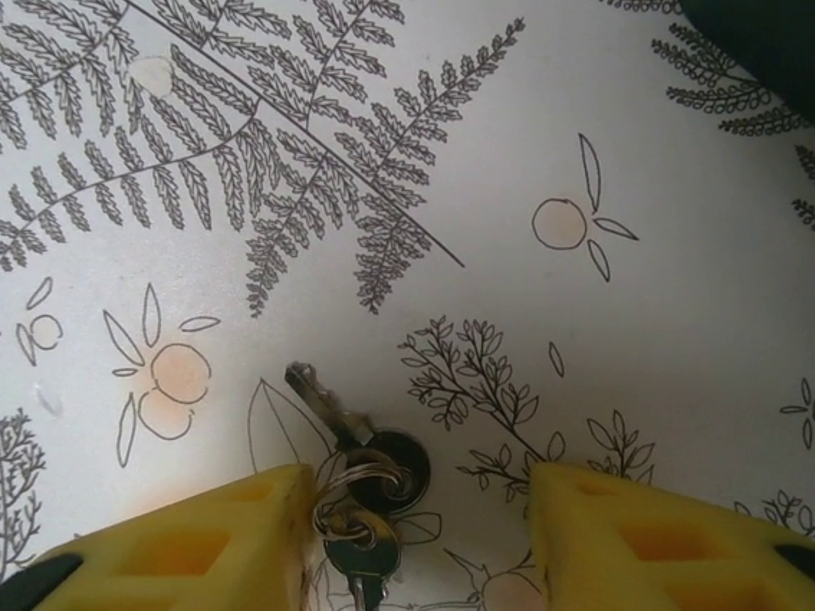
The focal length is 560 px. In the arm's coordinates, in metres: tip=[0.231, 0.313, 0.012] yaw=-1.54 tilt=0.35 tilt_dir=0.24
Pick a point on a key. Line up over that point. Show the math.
Key: pixel (370, 558)
Where the gripper would land: (423, 488)
Error right in the picture: about -0.009 m
Error up in the picture: about -0.013 m
Picture right, in the arm's axes = (cos(yaw), sin(yaw)) = (cos(-1.54), sin(-1.54)) = (0.031, -1.000)
Picture up, in the arm's axes = (-sin(yaw), cos(yaw)) = (1.000, 0.031)
Move = error right * picture right + error up * picture up = -0.009 * (0.031, -1.000) + (-0.013) * (1.000, 0.031) = (-0.013, 0.009) m
Target = tip + move = (0.231, 0.313) + (-0.013, 0.009) = (0.218, 0.322) m
Distance to move = sqrt((-0.013)^2 + 0.009^2) = 0.016 m
Lined up already (within 0.02 m)? 0.016 < 0.02, so yes
